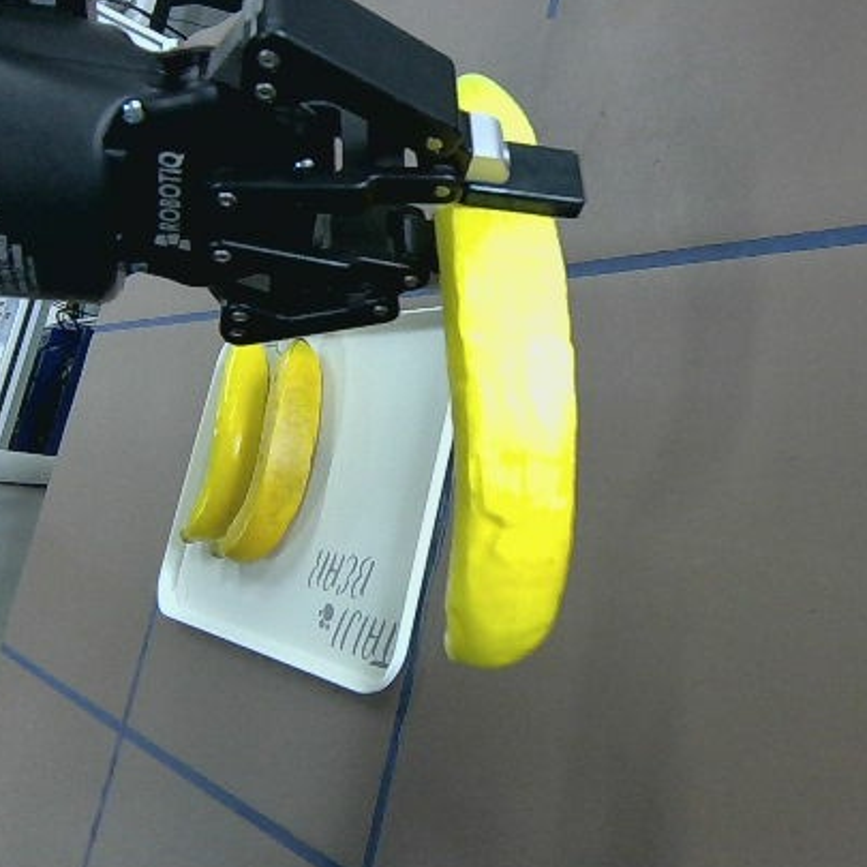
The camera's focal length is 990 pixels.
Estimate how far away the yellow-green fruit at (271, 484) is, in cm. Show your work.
Actual span: about 17.3 cm
Opposite edges: (245, 559), (317, 355)
Span in the image = sqrt((317 - 245)^2 + (559 - 355)^2) = 216 px
Depth = focal length * actual span / span in the image = 990 * 17.3 / 216 = 79.3 cm
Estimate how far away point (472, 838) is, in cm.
55.6
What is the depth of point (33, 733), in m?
1.04
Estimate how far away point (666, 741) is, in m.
0.48
